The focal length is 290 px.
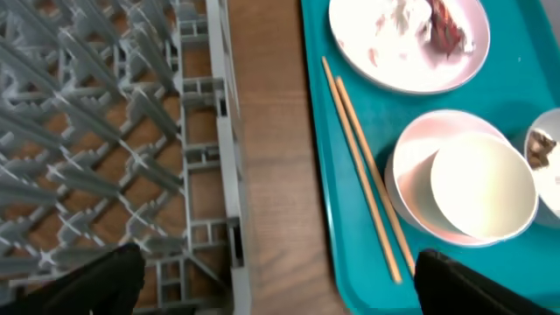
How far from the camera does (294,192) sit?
28.1 centimetres

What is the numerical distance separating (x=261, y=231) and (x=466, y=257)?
0.202 meters

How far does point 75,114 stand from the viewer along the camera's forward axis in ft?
0.668

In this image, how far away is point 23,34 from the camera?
0.280m

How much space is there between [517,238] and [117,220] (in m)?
0.390

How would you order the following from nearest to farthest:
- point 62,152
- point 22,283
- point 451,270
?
point 451,270 < point 22,283 < point 62,152

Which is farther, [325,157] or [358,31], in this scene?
[358,31]

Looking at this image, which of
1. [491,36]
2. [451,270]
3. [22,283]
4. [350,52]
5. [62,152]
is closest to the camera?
[451,270]

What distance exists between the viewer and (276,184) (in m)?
0.282

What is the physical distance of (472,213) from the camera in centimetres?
19.6

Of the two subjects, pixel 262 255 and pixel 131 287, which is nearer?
pixel 131 287

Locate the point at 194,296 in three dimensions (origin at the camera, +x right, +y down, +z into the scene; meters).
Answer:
(-0.073, 0.117, 0.240)

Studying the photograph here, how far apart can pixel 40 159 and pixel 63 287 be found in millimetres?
256

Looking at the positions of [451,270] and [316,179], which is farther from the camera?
[316,179]

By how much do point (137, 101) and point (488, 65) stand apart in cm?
38.5

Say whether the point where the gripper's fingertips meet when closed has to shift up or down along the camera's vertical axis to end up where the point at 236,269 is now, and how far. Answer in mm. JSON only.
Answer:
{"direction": "down", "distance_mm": 30}

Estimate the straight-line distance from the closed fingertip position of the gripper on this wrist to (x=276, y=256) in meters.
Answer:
0.178

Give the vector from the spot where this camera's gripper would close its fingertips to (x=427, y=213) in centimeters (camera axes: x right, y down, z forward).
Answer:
(11.2, 0.8, 11.9)

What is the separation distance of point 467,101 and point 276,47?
22.7 centimetres

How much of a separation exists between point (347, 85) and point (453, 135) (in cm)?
11.8

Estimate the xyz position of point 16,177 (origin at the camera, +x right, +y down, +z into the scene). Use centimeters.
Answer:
(-22.7, 1.6, 24.1)

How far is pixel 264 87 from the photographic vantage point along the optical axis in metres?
0.311

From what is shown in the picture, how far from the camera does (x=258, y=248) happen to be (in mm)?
264

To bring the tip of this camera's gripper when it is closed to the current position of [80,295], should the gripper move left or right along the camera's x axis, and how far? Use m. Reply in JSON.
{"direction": "left", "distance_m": 0.046}

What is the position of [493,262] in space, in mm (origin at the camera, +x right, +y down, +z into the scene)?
(208, 101, 275)

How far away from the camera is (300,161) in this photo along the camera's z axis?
29.1 cm

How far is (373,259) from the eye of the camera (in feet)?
0.876
